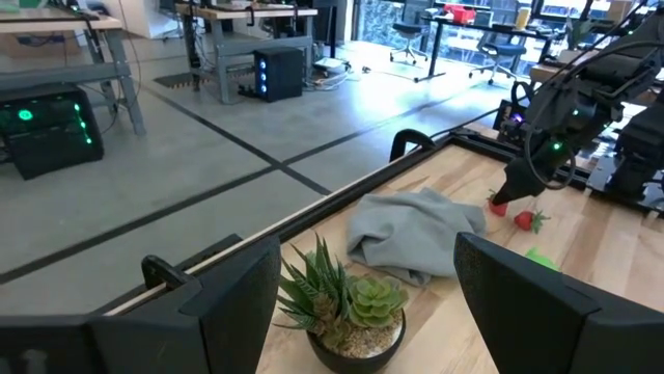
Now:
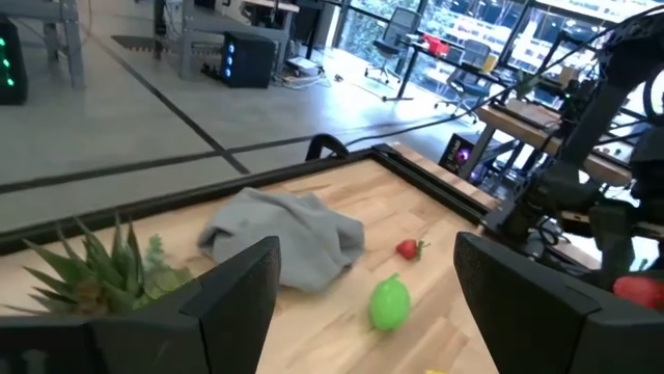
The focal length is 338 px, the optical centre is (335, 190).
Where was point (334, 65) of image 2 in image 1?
[358, 58]
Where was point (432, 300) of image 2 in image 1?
[570, 269]
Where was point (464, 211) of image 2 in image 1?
[564, 177]
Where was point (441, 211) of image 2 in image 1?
hidden
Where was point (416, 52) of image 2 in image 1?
[440, 25]
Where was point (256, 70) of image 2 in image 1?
[289, 80]
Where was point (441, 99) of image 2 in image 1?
[474, 67]
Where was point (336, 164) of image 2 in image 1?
[426, 156]
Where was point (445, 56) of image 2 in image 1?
[473, 22]
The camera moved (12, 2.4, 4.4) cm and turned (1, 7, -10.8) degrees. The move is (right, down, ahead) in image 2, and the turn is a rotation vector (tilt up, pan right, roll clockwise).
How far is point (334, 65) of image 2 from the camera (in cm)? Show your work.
Same point in image 1: (358, 58)
Lens distortion: small
With the camera's turn undone = (358, 58) rotated by (-1, -7, 10.8) degrees = (340, 68)
Shift in x = 340 - 334 = 6 px, too small to triangulate
Depth by eye: about 539.5 cm
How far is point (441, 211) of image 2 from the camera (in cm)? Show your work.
Same point in image 1: hidden, so can't triangulate
Depth by eye: about 72.9 cm
